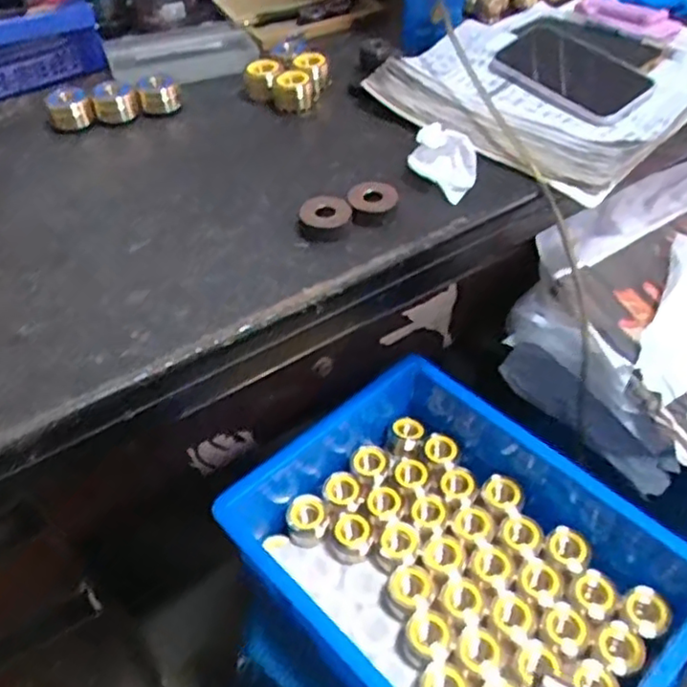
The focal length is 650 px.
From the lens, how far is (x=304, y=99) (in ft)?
2.052

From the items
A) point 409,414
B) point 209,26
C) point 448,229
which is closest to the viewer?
point 448,229

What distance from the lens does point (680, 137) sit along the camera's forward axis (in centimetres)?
62.8

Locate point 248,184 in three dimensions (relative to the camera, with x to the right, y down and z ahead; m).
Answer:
(-0.086, -0.143, 0.582)

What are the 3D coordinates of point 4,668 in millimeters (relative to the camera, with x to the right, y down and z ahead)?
(-363, 348, 693)

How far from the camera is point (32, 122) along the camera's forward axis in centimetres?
64.0

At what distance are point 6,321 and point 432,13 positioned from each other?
0.526 m

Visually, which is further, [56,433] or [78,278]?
[78,278]

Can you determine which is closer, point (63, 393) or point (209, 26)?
point (63, 393)

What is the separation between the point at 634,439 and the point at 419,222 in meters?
0.311

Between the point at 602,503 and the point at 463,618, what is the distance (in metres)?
0.156

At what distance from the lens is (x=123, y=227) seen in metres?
0.514

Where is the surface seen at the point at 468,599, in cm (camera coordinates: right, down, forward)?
(10.9, 22.3, 56.3)

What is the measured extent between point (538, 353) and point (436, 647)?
29.4cm

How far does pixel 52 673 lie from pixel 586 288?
0.707 metres

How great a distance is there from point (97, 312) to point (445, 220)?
0.887 feet

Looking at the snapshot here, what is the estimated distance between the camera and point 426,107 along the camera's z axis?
1.989 ft

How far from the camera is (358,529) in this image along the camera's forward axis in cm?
61.0

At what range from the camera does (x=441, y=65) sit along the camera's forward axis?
0.638m

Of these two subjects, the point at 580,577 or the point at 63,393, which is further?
the point at 580,577

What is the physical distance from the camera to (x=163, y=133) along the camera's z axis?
62.3 centimetres

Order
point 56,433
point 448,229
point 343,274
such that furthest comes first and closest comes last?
point 448,229 > point 343,274 > point 56,433

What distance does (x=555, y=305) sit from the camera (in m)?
0.637
